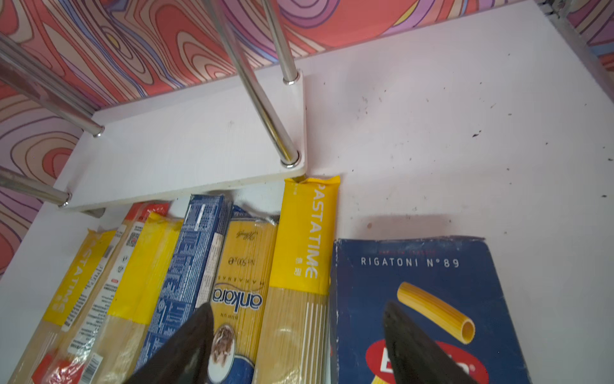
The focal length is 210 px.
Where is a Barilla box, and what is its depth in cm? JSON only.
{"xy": [192, 268], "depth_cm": 30.8}
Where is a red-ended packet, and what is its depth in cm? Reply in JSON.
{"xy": [60, 368], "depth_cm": 30.6}
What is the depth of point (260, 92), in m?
0.202
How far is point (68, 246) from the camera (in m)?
0.461
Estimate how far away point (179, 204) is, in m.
0.417
